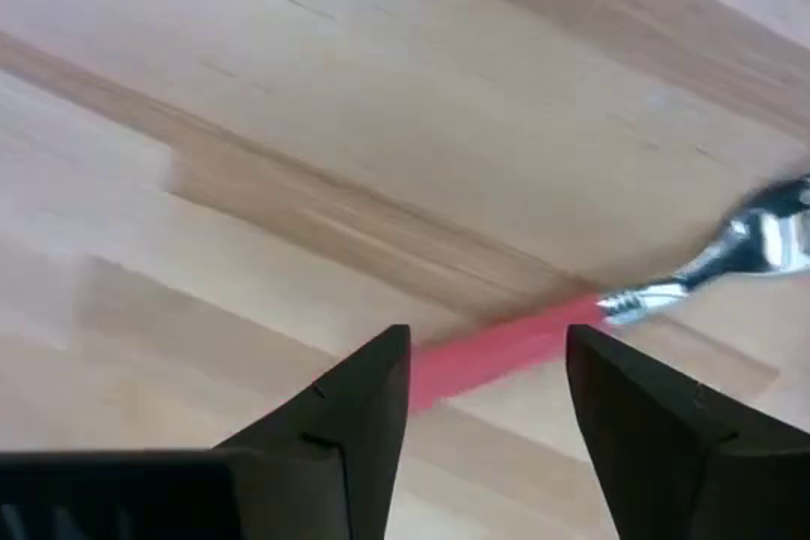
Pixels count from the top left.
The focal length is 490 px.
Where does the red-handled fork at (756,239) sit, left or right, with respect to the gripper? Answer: right
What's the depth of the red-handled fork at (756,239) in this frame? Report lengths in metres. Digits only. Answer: 0.127
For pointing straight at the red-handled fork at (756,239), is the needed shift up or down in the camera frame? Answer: up
